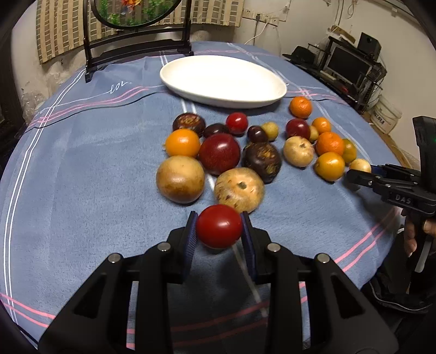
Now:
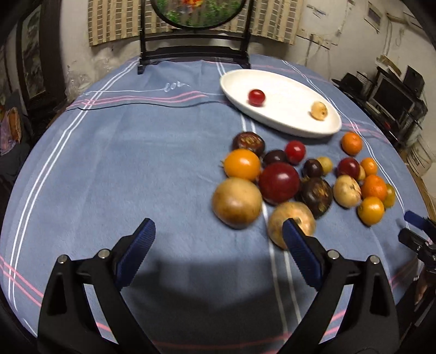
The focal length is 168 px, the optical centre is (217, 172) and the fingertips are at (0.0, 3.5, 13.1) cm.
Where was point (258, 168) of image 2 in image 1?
[197, 144]
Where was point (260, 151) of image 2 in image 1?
[199, 128]
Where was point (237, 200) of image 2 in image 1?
[176, 175]
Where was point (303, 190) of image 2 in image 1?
[247, 155]
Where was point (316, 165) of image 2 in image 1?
[260, 130]
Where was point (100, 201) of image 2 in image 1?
[64, 206]
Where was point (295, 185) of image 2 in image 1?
[234, 151]
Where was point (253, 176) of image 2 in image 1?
[193, 152]
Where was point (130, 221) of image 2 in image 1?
[90, 217]
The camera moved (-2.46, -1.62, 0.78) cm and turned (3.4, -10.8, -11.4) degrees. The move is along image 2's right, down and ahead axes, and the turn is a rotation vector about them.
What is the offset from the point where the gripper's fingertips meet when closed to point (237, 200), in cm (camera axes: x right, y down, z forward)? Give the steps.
Same point in image 1: (176, 175)
Lens distortion: small
Corrected for the turn = (176, 175) rotated by (-3.4, 10.8, 11.4) degrees = (207, 180)
Disparity in x = 207 - 237 = -30 px
Pixels from centre = 207 - 217 = -10 px
Depth = (focal length * move right - pixels from centre * move ahead) / disparity = (168 * (-2.46) - (-10) * 0.78) / (-30) = (-413.28 - (-7.8)) / (-30) = -405.48 / (-30) = 13.5 cm
Right of the camera = (x - centre x) * depth / focal length = (237 - 217) * 13.5 / 168 = 1.6 cm
Down from the camera = (y - centre y) * depth / focal length = (200 - 172) * 13.5 / 168 = 2.2 cm
From the fingertips = (right, down, depth) - fingertips = (1.6, 2.2, 13.5) - (0.0, 3.5, 13.1) = (1.6, -1.3, 0.4) cm
Between the fingers? maybe
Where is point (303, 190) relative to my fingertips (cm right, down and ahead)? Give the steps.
Same point in image 1: (247, 155)
Lens distortion: too large to triangulate
Depth by eye ≈ 15.6 cm
Right of the camera ≈ 8.8 cm
Down from the camera ≈ 1.8 cm
From the fingertips = (right, down, depth) - fingertips = (8.8, 1.8, 15.6) - (0.0, 3.5, 13.1) = (8.8, -1.7, 2.5) cm
Between the fingers? no
